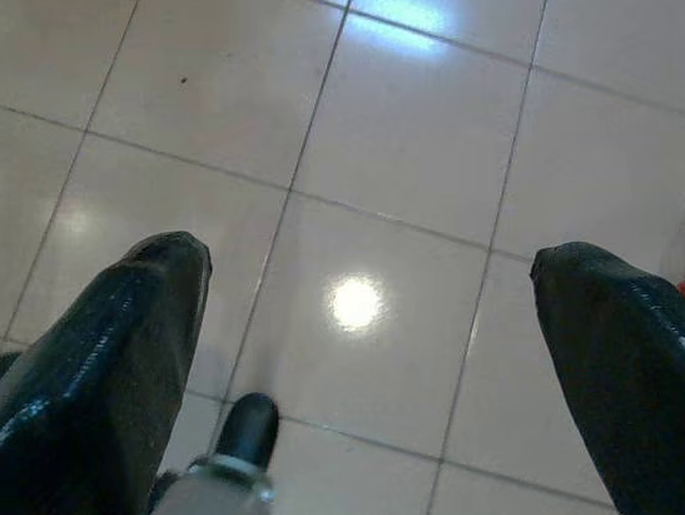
- depth of the spot at column 249, row 300 (cm): 67
- the spot at column 402, row 46 distance from viewpoint (cm): 75
- the spot at column 155, row 450 z-depth (cm): 8
- d(the spot at column 491, row 307, the spot at column 462, row 133) (cm): 25
- distance from camera to the spot at column 491, row 307 (cm): 70
